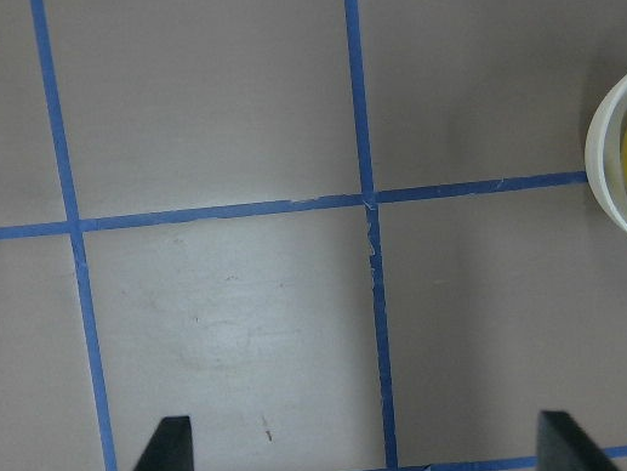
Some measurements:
Operator: What distance separates the spot at pixel (91, 363) from the camera (centimetres)? Leave out the unit.
Robot: 47.7
Operator: Estimate depth: the spot at pixel (459, 40). Give it in centimetres. Leave out the unit.
Robot: 42.8
Operator: What distance separates the spot at pixel (91, 363) from the spot at pixel (459, 40) (centimetres)? Leave out the unit.
Robot: 39.8
Operator: Report the depth value at the spot at pixel (428, 358). Give it in centimetres. Leave out the unit.
Robot: 47.2
Operator: Give me the range from the camera to the spot at pixel (86, 442). Give it in centimetres. Leave out the unit.
Robot: 48.9
